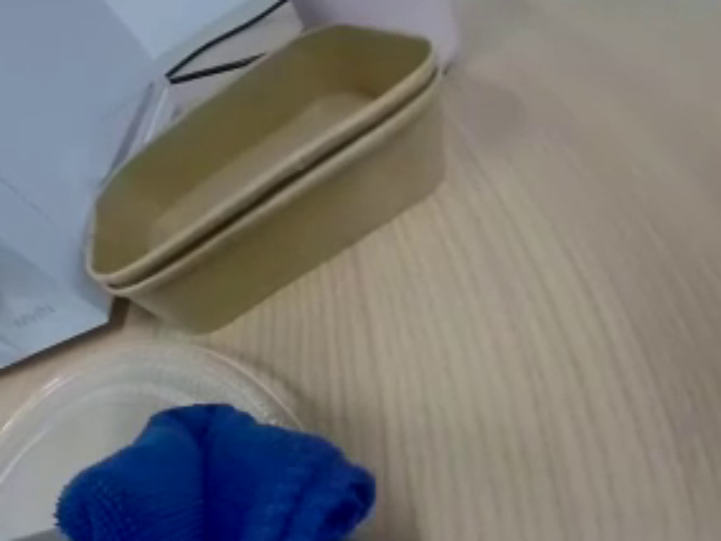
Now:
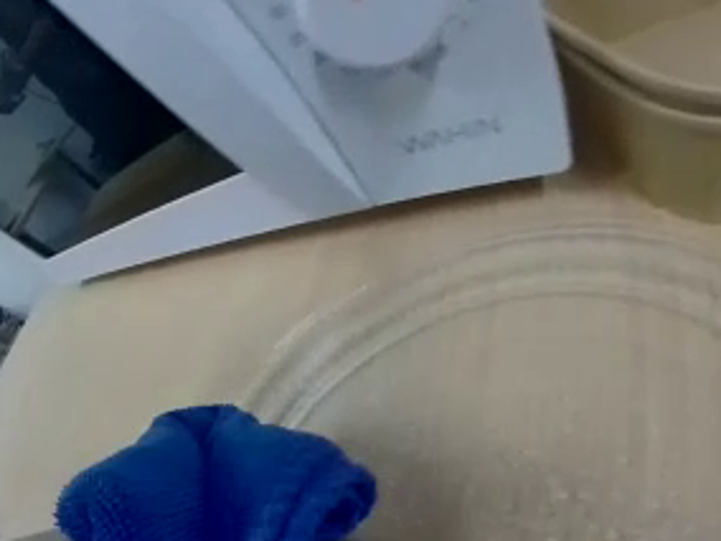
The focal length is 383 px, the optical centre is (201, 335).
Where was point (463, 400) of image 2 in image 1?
[53, 477]
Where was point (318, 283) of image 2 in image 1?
[15, 407]
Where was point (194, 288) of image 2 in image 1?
out of view
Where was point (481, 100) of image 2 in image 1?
[31, 298]
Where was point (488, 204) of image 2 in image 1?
[92, 342]
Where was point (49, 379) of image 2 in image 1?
out of view
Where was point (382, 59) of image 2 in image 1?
out of view
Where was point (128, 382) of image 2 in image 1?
out of view
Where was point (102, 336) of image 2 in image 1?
out of view
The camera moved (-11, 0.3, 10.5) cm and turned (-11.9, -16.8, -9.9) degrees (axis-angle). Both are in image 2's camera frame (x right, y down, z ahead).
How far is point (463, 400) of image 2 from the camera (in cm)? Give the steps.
Same point in image 1: (53, 477)
Lens distortion: too large to triangulate
Depth ≈ 10.8 cm
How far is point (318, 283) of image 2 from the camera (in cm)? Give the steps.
Same point in image 1: (15, 407)
Lens distortion: too large to triangulate
Depth ≈ 17.8 cm
